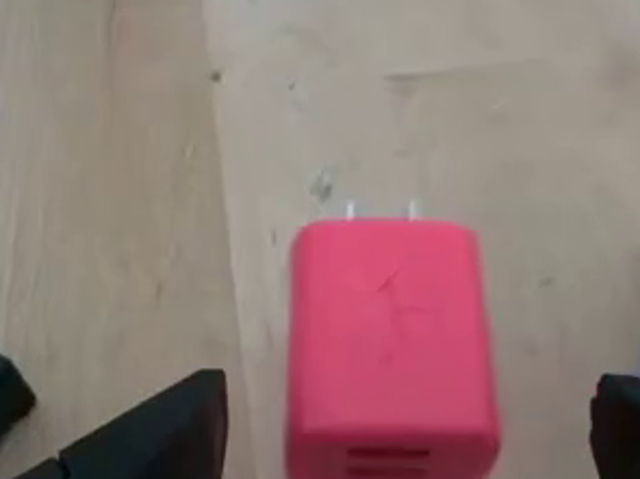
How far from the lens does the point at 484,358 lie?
10.2cm

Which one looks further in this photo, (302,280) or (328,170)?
(328,170)

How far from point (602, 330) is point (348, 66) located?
98 millimetres

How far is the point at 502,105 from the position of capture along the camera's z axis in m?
0.185

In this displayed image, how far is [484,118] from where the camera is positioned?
0.182 m

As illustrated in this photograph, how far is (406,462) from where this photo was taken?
0.336 ft

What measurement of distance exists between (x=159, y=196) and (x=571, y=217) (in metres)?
0.095

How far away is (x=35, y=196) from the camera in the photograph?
0.540ft

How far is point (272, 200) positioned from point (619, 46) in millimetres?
114

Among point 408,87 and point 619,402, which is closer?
point 619,402

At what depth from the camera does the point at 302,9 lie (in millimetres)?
211

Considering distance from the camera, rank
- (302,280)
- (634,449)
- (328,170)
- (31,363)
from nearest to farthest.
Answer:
(634,449) → (302,280) → (31,363) → (328,170)

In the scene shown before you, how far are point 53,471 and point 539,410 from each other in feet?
0.303

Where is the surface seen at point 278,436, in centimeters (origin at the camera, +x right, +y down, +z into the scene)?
(-0.8, 3.6, 12.8)

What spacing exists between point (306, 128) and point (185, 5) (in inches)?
2.52

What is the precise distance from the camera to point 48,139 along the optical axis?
6.94 inches

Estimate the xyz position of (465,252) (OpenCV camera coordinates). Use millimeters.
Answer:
(24, 2, 113)

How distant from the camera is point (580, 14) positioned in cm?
21.1

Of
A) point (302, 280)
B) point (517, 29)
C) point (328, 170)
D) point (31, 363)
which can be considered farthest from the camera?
point (517, 29)

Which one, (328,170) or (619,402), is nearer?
(619,402)

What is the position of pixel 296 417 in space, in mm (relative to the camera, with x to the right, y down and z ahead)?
(-3, 25, 98)

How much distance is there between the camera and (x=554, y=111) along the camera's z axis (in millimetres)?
184

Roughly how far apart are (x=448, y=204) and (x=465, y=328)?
64 mm
